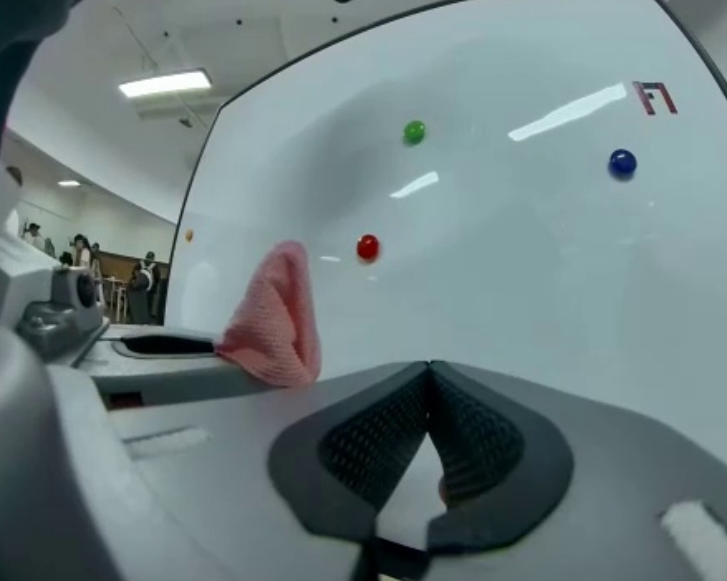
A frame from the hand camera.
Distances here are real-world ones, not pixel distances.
distance the spot at (648,214) to the spot at (476,351) ... 0.227 m.
the spot at (648,214)-the spot at (452,47) closer to camera ... The spot at (648,214).
the spot at (401,182) depth value ... 0.284 m.
the spot at (433,330) depth (from camera) ... 0.252 m.
camera-to-spot at (476,351) distance ... 0.228 m.
